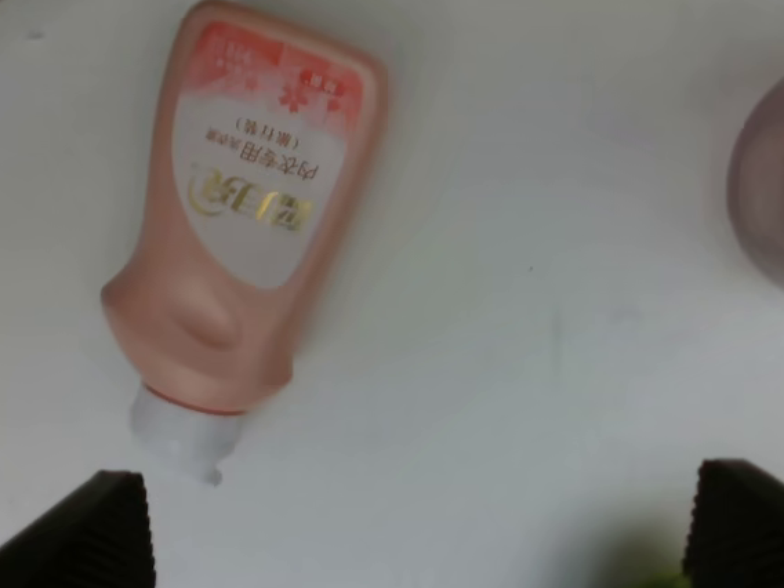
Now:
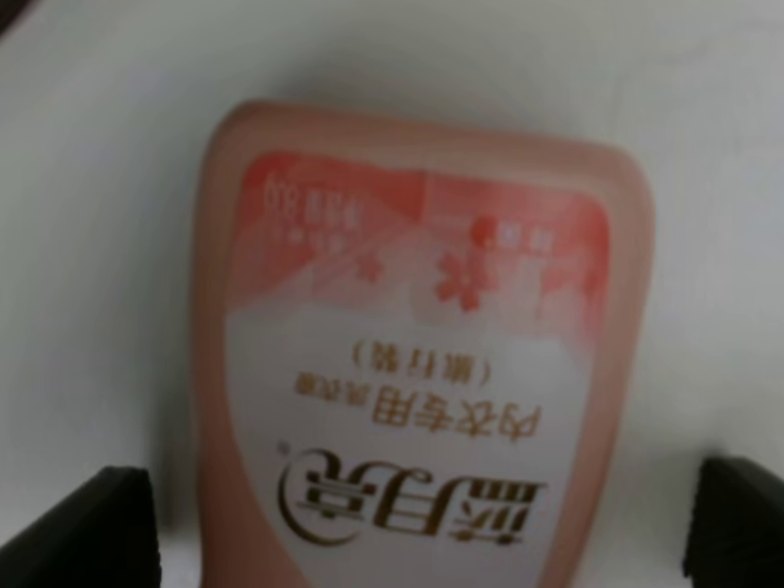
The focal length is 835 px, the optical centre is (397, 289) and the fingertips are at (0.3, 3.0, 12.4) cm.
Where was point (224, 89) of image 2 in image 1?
out of view
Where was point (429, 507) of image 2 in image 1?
[258, 204]
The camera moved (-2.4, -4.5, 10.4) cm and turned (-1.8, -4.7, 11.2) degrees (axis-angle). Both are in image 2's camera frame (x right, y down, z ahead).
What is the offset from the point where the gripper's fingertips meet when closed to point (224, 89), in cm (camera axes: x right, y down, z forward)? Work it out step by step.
Match in image 1: out of view, so can't triangulate
Depth ≈ 11.9 cm
Right of the camera = (x - centre x) · depth / focal length = (224 - 397) · 11.9 / 835 = -2.5 cm
Down from the camera = (y - centre y) · depth / focal length = (89 - 289) · 11.9 / 835 = -2.9 cm
From the fingertips = (right, down, depth) - fingertips = (-2.5, -2.9, 11.9) - (0.3, 3.0, 12.4) = (-2.8, -5.9, -0.5) cm
Between the fingers? no
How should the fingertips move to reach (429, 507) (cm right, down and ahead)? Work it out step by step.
Match in image 1: (258, 204)
Lens distortion: small
Without the rotation = (258, 204) rotated by (1.8, 4.7, -11.2) degrees = (311, 200)
Shift in y = 200 - 507 = -307 px
Pixels from centre = 200 - 289 = -89 px
Depth = (focal length · move down - pixels from centre · move ahead) / shift = (835 · (-4.5) - (-89) · 10.4) / (-307) = (-3757.5 - (-925.6)) / (-307) = -2831.9 / (-307) = 9.2 cm
Right of the camera = (x - centre x) · depth / focal length = (429 - 397) · 9.2 / 835 = 0.4 cm
Down from the camera = (y - centre y) · depth / focal length = (507 - 289) · 9.2 / 835 = 2.4 cm
From the fingertips = (right, down, depth) - fingertips = (0.4, 2.4, 9.2) - (0.3, 3.0, 12.4) = (0.1, -0.6, -3.2) cm
Between the fingers? no
